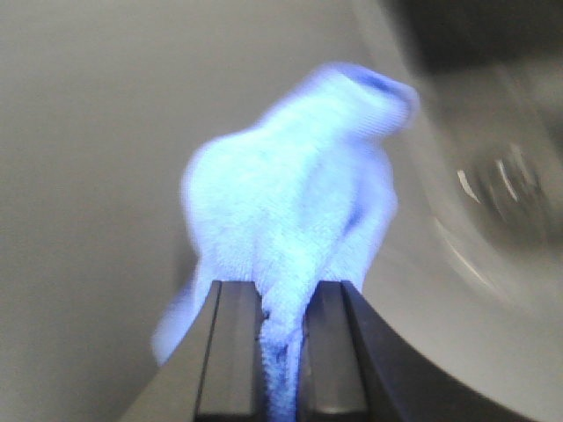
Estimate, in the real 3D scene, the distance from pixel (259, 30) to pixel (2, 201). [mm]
291 mm
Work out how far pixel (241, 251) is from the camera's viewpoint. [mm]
122 mm
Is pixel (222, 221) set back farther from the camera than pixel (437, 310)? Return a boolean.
false
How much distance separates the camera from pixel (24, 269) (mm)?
338 mm
